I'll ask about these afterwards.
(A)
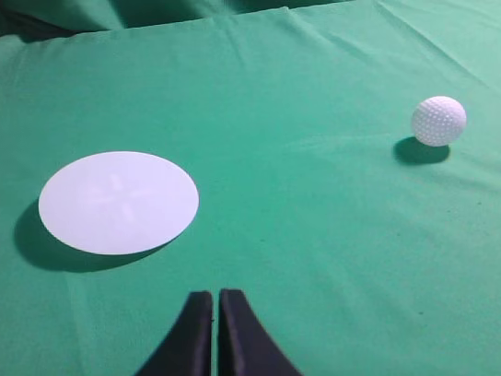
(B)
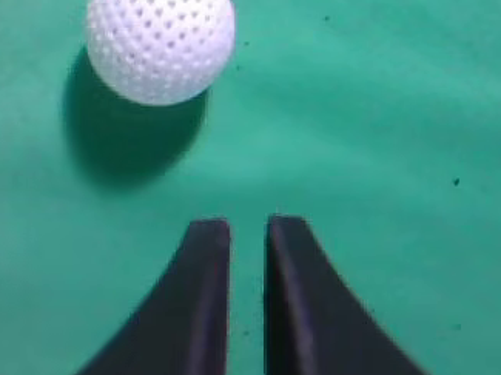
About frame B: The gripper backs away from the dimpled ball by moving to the right.
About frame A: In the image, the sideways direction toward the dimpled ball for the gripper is right.
